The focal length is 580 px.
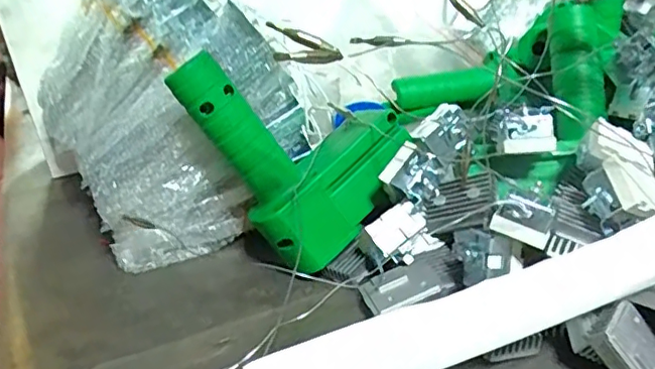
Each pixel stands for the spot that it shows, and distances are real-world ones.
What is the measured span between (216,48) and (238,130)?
77 mm

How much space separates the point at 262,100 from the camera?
0.408 meters

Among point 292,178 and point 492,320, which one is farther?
point 292,178

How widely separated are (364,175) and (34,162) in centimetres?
40.7

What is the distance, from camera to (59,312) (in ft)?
1.265

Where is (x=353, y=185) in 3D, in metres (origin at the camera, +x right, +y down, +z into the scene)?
(0.017, 0.000, 0.386)

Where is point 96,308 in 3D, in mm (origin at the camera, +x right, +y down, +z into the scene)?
(-152, 81, 383)

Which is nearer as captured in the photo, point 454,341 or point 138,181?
point 454,341

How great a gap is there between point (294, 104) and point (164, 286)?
0.158m

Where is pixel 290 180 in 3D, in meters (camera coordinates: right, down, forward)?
(-0.023, -0.002, 0.370)

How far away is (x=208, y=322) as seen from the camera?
14.10 inches

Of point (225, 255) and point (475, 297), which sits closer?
point (475, 297)

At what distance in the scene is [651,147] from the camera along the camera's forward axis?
35.2 cm

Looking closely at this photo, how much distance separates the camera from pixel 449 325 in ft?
0.904

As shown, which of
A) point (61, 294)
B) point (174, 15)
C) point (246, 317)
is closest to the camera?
point (246, 317)

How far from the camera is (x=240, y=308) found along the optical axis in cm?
37.3

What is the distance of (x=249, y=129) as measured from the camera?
359mm

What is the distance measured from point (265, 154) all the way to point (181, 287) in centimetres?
11.2

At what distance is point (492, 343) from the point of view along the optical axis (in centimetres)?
27.2

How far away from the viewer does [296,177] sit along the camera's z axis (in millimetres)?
371

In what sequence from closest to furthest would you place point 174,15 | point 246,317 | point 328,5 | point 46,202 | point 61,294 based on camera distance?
1. point 246,317
2. point 61,294
3. point 174,15
4. point 46,202
5. point 328,5

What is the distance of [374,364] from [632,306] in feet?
0.433

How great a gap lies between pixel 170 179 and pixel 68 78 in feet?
0.385
